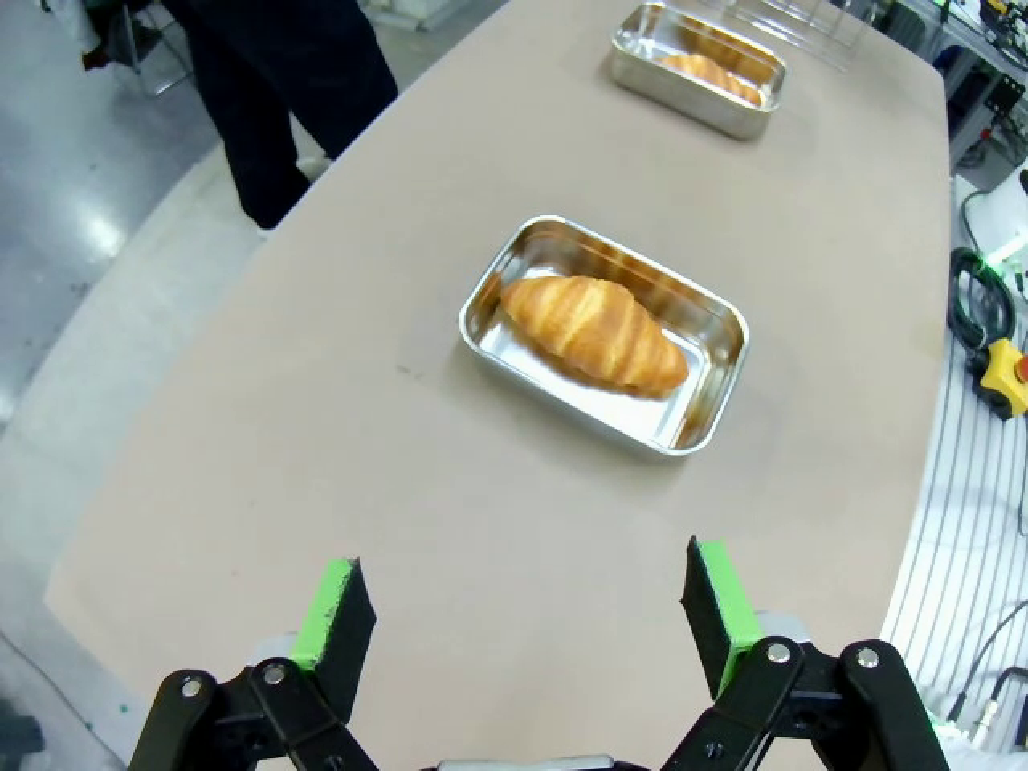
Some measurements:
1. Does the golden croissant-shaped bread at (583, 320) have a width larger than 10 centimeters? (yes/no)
No.
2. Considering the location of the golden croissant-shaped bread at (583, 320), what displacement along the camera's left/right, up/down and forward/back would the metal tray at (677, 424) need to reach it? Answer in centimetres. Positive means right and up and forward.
(-7.2, 7.4, -1.7)
